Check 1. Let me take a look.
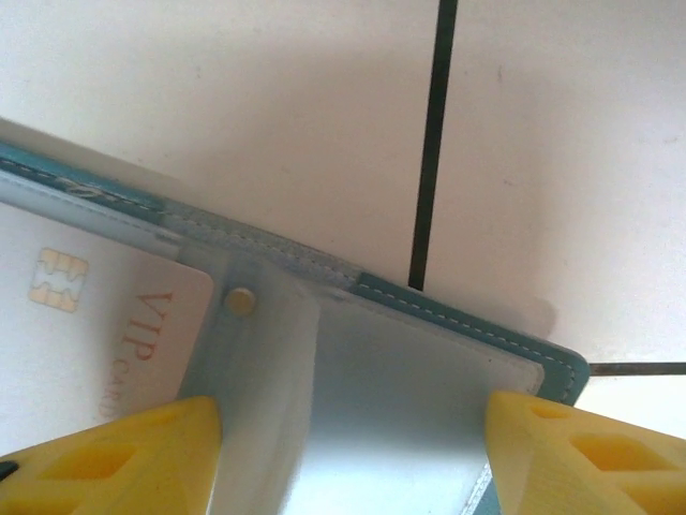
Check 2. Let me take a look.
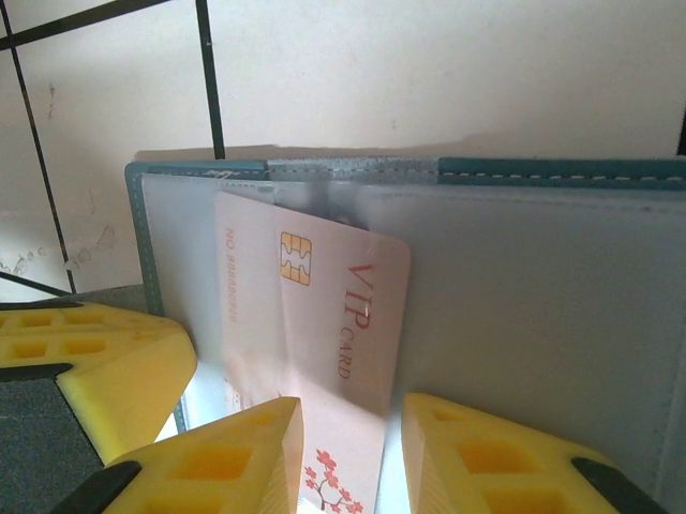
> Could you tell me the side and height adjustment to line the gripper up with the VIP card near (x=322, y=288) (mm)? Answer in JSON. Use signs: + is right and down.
{"right_mm": -7, "down_mm": -23}
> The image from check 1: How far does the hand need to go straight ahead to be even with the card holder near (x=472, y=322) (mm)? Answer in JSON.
{"estimate_mm": 12}
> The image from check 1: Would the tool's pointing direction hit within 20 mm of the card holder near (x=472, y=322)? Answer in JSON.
{"estimate": false}
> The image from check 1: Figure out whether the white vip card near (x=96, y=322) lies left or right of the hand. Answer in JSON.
{"estimate": "left"}
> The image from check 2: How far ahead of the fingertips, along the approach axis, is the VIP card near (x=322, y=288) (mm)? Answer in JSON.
{"estimate_mm": 18}
